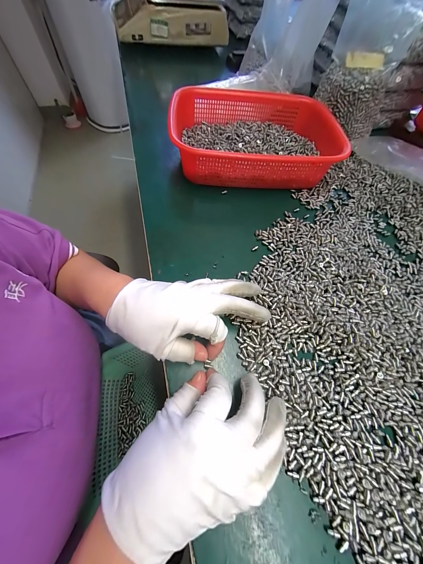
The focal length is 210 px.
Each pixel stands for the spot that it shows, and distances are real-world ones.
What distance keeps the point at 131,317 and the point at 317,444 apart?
0.691 feet

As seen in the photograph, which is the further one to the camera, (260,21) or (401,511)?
(260,21)

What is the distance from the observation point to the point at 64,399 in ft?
0.68

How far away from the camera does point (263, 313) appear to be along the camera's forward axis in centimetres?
22.6

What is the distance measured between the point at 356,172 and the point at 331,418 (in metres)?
0.42

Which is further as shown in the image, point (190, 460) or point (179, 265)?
point (179, 265)

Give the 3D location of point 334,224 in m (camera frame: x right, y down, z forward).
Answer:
(0.201, -0.095, 0.343)

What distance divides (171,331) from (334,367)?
0.601ft

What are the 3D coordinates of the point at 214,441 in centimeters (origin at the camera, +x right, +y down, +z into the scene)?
(0.3, 11.2, 15.6)

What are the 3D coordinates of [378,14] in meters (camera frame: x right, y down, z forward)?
(0.296, -0.473, 0.356)

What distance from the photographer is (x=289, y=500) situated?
0.19m

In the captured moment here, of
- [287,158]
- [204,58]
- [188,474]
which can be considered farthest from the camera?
[204,58]

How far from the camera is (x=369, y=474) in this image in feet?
0.64

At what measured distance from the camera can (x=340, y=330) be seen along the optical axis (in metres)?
0.25

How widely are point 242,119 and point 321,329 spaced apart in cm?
44.0

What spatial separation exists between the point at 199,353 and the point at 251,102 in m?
0.47

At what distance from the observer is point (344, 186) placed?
0.39 meters

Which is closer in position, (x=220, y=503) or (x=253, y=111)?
(x=220, y=503)

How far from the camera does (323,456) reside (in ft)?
0.66

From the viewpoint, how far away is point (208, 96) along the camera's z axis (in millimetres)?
399

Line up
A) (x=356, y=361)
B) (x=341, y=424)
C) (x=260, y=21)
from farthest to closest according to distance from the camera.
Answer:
(x=260, y=21), (x=356, y=361), (x=341, y=424)

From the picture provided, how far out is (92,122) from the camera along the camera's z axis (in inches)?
76.43

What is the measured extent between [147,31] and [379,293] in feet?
3.22
